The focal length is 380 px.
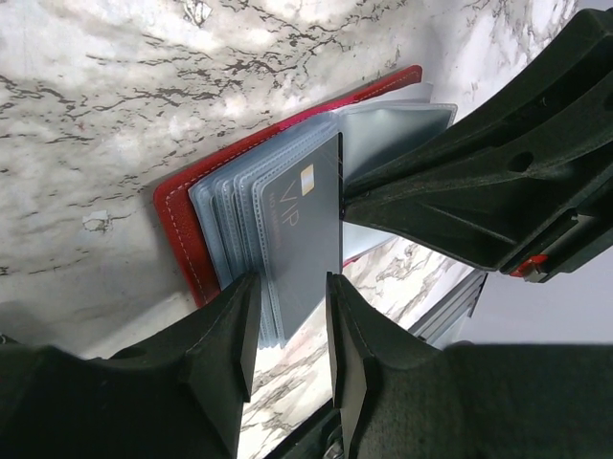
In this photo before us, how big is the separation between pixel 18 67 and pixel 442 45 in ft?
0.71

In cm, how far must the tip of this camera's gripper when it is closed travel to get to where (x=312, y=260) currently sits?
2.8

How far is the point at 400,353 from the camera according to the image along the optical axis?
0.238 feet

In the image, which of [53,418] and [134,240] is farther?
[134,240]

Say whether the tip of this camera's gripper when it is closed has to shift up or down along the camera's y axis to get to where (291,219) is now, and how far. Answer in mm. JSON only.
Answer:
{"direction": "up", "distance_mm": 25}

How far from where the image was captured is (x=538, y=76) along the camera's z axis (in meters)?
0.15

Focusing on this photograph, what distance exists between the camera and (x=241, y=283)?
127 mm

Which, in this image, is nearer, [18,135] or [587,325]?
[18,135]

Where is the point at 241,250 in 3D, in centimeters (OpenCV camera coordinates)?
(-2.6, 0.6, 14.2)

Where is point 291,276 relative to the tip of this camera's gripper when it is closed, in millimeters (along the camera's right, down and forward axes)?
(-1, 0, 14)

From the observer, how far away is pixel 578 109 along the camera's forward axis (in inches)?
5.00

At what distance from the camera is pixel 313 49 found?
5.85 inches

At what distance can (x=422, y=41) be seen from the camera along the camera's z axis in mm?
206

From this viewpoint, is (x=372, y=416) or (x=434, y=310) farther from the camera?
(x=434, y=310)

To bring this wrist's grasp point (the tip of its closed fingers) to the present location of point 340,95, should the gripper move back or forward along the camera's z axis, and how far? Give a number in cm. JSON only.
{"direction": "forward", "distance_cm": 2.3}

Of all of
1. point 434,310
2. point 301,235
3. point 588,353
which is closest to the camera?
point 588,353

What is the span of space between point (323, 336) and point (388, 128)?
0.15 metres

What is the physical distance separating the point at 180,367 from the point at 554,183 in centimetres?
15.2

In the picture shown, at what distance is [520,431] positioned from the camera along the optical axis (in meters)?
0.03

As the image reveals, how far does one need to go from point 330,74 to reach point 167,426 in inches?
5.75

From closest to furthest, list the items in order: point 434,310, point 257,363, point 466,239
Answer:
1. point 466,239
2. point 257,363
3. point 434,310

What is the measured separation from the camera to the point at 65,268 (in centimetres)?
11.0

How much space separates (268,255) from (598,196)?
127mm

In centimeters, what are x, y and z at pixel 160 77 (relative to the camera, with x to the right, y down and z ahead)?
(-4.4, -4.6, 10.9)

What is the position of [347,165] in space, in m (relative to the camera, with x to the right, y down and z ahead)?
(0.018, -0.033, 0.179)

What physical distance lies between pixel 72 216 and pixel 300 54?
9.9 centimetres

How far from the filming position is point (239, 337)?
0.379 feet
